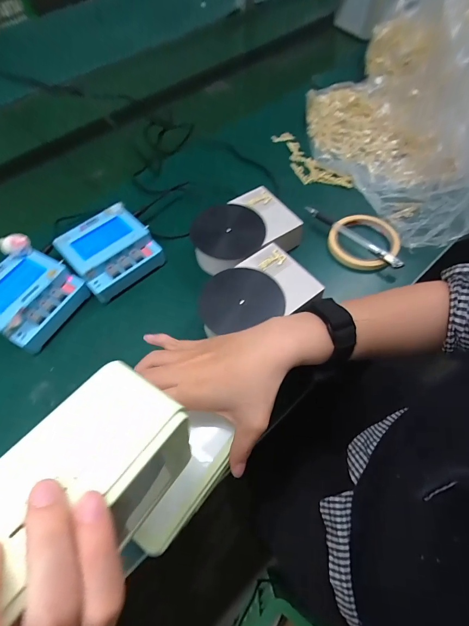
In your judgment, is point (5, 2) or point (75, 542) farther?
point (5, 2)

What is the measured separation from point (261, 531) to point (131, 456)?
37.48 inches

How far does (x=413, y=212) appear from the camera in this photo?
18.90 inches

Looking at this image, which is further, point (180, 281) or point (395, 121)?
point (395, 121)

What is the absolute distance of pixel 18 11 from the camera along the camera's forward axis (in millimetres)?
1329

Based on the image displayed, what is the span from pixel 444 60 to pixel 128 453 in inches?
28.73

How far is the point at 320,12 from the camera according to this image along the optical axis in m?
1.04

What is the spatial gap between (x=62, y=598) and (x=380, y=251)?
0.46 m

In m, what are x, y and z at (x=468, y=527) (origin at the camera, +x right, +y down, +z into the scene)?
(0.251, 0.230, 0.345)

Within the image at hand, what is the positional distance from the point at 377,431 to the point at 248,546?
0.70 metres

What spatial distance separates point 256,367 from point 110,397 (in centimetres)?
12.8

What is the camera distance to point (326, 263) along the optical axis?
459 mm

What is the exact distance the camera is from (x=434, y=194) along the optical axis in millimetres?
481

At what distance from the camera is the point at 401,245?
17.83 inches

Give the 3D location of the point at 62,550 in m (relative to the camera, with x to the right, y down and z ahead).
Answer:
(-0.064, 0.088, 0.120)

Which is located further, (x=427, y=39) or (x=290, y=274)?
(x=427, y=39)

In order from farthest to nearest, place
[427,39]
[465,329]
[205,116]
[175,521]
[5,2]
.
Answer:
1. [5,2]
2. [205,116]
3. [427,39]
4. [465,329]
5. [175,521]

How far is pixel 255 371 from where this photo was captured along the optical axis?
0.871 ft

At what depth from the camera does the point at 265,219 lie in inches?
17.41

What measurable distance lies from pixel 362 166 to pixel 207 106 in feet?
1.86

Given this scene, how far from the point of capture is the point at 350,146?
56.9cm

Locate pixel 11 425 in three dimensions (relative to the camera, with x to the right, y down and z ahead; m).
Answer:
(-0.245, 0.124, 0.355)

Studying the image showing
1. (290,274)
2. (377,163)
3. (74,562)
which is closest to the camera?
(74,562)
